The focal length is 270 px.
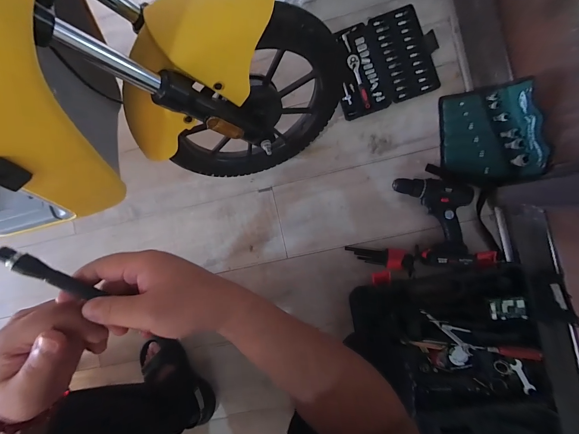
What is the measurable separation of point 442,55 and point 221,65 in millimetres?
590

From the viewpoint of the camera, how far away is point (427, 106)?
2.242ft

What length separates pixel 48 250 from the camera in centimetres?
77.2

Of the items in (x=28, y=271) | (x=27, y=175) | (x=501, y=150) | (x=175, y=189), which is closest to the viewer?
(x=28, y=271)

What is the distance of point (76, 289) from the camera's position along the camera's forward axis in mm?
219

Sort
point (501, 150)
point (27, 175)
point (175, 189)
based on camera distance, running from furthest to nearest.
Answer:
point (175, 189)
point (501, 150)
point (27, 175)

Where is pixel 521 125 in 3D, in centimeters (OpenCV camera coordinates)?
(51.3, -20.1, 60.3)

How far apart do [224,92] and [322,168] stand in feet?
1.215

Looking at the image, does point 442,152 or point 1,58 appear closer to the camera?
point 1,58

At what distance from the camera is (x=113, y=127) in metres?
0.522

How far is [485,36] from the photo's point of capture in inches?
25.62

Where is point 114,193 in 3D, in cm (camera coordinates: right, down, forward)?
(-30.9, -4.1, 48.2)

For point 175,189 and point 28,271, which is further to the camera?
point 175,189

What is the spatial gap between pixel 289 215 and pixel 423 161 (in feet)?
1.208

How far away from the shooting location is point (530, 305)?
60.7 centimetres

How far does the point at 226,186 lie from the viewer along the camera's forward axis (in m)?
0.746

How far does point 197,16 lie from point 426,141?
577 millimetres

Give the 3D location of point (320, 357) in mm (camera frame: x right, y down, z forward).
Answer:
(32, 142, 276)

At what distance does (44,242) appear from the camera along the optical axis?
2.500 feet

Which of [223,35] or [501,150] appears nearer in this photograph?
[223,35]

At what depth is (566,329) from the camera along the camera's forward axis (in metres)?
0.569

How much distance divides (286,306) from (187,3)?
0.632 metres

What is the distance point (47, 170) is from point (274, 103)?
0.370 metres
